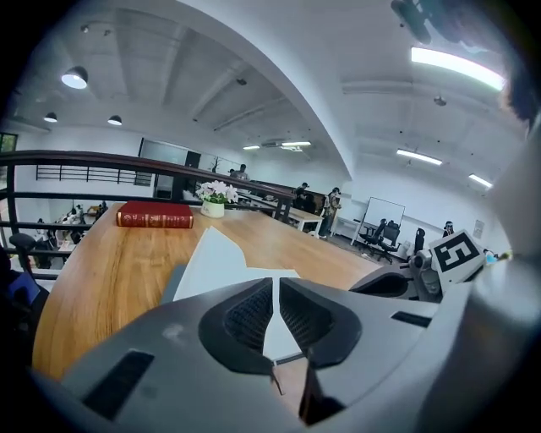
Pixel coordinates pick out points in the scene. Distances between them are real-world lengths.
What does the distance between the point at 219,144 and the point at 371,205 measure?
6.63 metres

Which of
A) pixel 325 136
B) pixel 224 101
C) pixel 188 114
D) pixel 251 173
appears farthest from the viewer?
pixel 251 173

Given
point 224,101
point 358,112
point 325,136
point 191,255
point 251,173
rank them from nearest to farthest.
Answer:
point 191,255 < point 325,136 < point 358,112 < point 224,101 < point 251,173

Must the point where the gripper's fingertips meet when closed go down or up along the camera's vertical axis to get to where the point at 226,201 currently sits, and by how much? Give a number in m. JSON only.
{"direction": "up", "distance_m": 0.128}

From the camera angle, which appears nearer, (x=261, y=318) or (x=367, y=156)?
(x=261, y=318)

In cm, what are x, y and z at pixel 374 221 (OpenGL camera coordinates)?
(328.6, -20.7, -349.8)

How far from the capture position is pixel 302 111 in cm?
142.4

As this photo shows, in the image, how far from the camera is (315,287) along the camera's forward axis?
8.3 centimetres

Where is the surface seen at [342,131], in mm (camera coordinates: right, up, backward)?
(1501, 1818, -2268)

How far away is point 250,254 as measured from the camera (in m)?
0.39

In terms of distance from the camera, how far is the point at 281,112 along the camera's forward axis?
10.514ft

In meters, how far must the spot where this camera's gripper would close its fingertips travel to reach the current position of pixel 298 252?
0.41

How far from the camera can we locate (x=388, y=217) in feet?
10.63

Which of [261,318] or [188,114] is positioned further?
[188,114]

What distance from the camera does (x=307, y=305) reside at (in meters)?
0.07

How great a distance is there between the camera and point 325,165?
461.1 centimetres

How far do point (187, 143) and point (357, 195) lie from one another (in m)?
6.78

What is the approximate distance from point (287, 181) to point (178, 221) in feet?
17.98

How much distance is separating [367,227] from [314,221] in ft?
9.14

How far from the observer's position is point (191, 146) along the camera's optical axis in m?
4.40

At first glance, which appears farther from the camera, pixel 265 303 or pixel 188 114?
pixel 188 114

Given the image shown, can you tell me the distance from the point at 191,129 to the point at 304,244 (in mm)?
6096

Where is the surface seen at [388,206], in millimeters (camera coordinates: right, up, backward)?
(3667, 282, -3256)

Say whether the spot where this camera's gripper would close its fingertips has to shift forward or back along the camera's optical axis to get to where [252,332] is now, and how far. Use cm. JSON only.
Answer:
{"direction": "back", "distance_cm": 3.8}

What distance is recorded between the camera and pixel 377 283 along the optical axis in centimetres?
15.9

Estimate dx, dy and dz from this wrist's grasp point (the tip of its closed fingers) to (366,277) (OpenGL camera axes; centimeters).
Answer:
(14.5, -4.9, -6.0)

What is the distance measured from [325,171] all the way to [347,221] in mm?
2068
